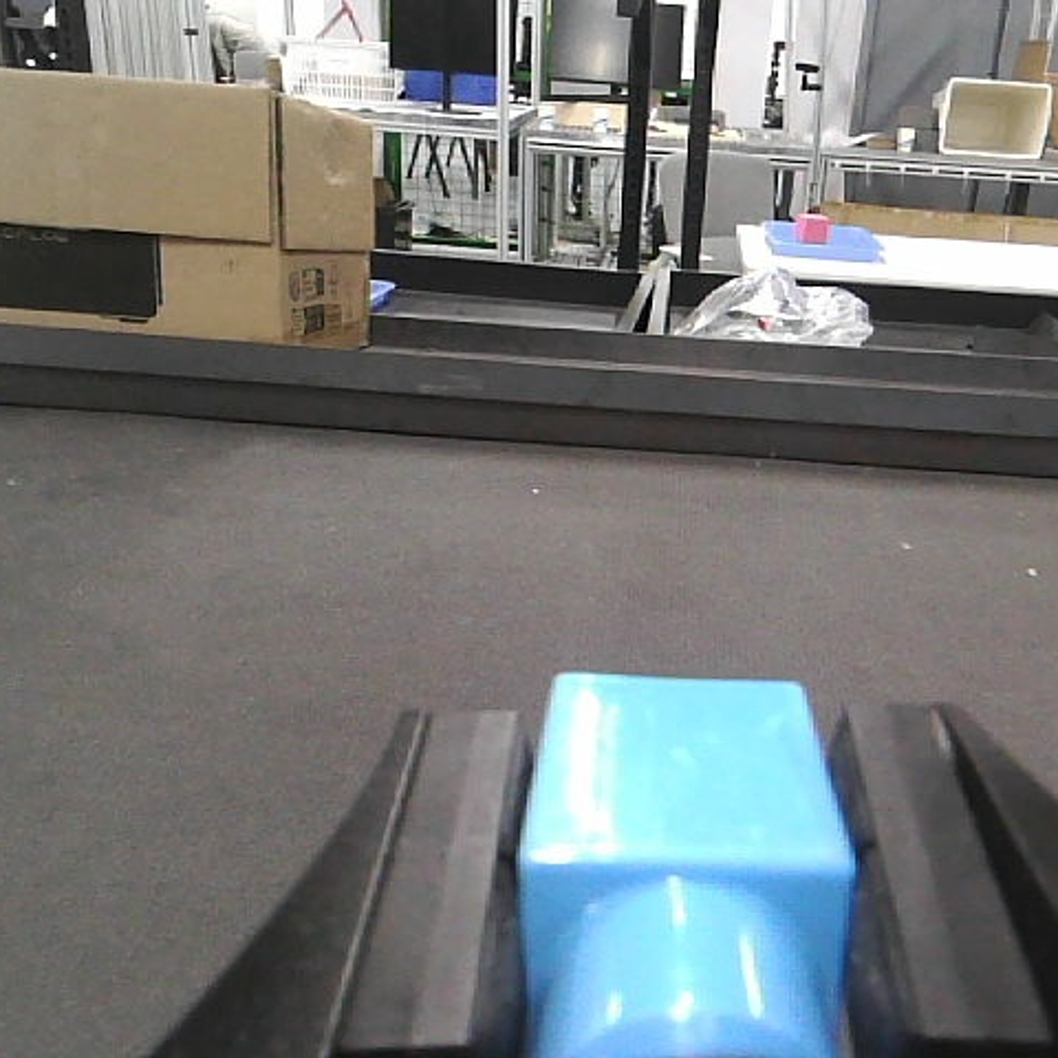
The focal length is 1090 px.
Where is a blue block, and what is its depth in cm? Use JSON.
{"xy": [675, 770], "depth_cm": 10.0}
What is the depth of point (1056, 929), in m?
0.079
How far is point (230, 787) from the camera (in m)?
0.544
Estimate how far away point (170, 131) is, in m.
0.940
